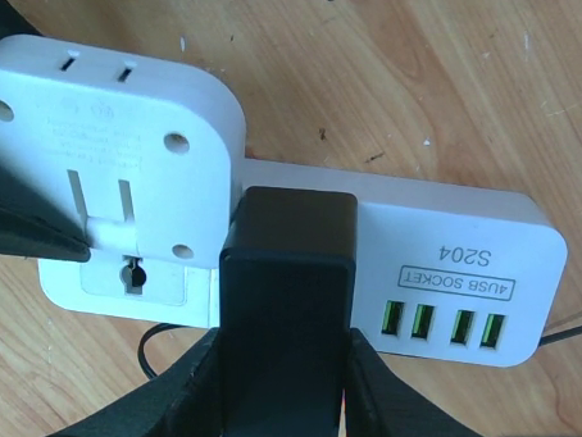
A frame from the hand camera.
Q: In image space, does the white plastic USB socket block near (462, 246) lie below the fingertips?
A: no
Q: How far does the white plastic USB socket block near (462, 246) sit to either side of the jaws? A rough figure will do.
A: right 5 cm
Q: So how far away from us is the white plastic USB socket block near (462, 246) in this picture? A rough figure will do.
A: around 16 cm
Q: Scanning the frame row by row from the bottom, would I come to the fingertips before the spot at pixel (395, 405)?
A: no
